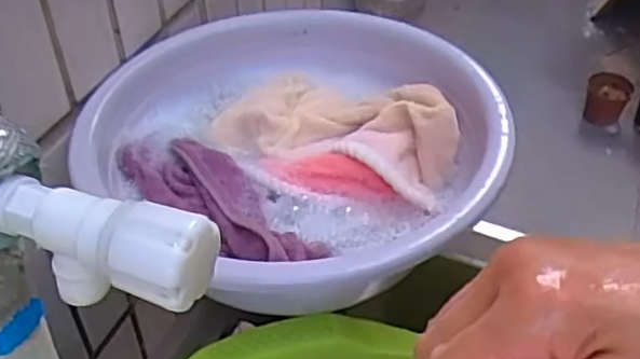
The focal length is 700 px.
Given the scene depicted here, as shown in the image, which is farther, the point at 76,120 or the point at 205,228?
the point at 76,120

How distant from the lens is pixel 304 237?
0.505 m

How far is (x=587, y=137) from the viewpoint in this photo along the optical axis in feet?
6.077

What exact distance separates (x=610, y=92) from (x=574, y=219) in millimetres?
378

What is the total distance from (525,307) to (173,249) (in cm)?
12.4

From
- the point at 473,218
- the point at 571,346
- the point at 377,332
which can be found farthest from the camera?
the point at 377,332

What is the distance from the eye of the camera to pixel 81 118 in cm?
55.4

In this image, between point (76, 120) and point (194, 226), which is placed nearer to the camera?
point (194, 226)

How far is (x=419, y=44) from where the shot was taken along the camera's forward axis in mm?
639

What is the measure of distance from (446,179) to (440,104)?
6.0cm

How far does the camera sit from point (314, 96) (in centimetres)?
62.6

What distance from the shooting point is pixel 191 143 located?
0.573m

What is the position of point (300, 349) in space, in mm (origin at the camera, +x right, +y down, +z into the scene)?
(-14, 120, 495)

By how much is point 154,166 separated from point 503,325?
36.7cm

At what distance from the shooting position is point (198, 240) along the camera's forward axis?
24.3 cm

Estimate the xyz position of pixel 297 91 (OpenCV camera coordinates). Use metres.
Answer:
(-0.021, -0.081, 0.639)

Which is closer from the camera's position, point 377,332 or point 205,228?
point 205,228

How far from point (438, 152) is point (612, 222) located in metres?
1.382

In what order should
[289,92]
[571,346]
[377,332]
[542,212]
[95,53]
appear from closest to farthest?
[571,346] → [377,332] → [95,53] → [289,92] → [542,212]

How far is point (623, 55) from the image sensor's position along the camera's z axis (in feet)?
7.082

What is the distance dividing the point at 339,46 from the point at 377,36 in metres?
0.038

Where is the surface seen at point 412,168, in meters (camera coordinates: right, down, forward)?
(0.073, -0.008, 0.549)

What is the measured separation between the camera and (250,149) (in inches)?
22.64
